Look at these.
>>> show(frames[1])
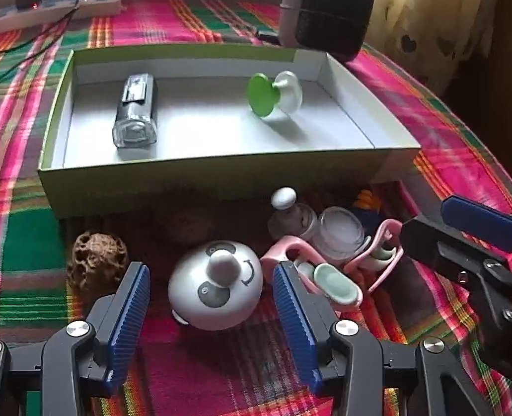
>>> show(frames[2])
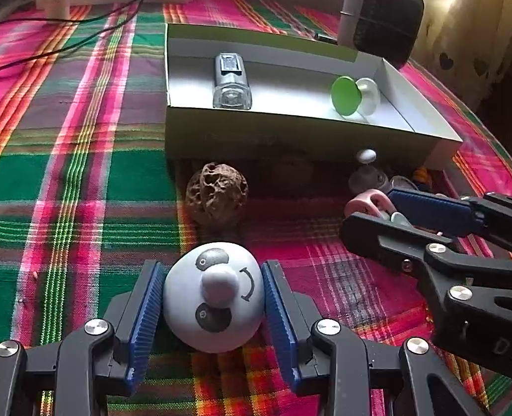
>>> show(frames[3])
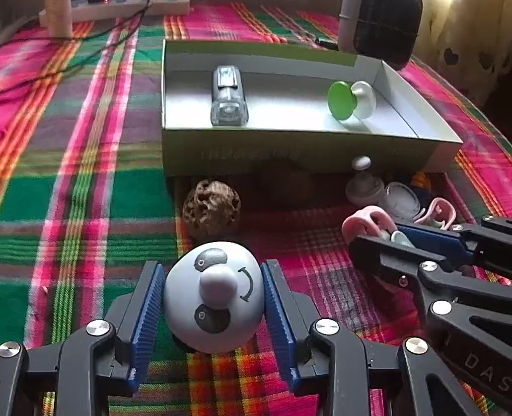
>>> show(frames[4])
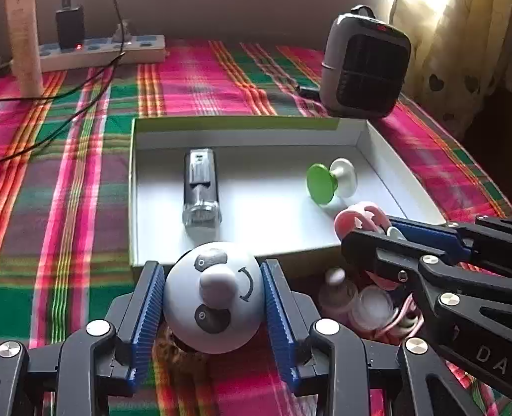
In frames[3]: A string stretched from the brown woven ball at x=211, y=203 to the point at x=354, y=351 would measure 9.1 centimeters.
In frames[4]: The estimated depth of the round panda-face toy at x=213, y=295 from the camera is 10.2 centimeters.
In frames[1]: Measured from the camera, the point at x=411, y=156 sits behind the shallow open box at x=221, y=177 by 5.2 centimeters.
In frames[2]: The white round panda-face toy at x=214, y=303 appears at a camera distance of 10.2 centimeters.
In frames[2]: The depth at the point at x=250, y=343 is 11.6 centimeters.
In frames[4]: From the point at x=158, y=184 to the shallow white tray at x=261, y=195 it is 8.4 centimeters.
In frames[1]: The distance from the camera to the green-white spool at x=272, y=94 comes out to 21.2 centimeters.
